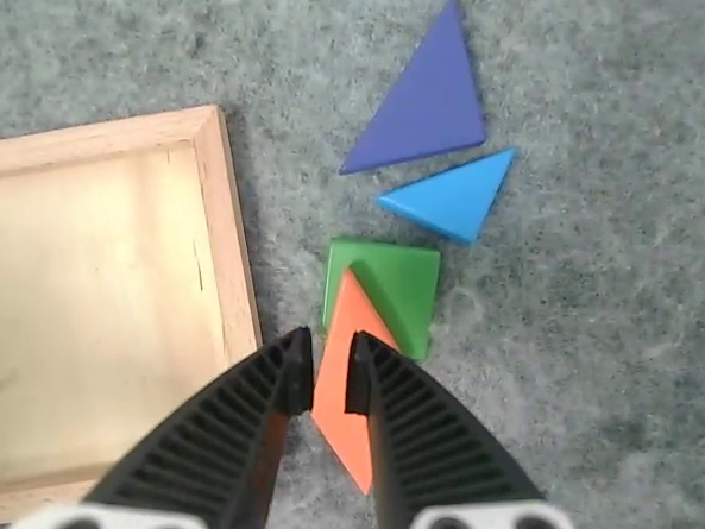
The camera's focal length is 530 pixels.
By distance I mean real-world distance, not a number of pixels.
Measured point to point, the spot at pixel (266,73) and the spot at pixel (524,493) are 153 mm apart.
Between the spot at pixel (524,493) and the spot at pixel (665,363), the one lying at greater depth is the spot at pixel (665,363).
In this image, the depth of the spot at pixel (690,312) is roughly 180 mm.
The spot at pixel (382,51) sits 183 mm from the camera.
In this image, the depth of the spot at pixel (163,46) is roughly 184 mm.
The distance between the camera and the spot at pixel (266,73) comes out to 183 mm.
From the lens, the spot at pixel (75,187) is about 183 mm away.
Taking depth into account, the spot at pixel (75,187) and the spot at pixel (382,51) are 114 mm apart.
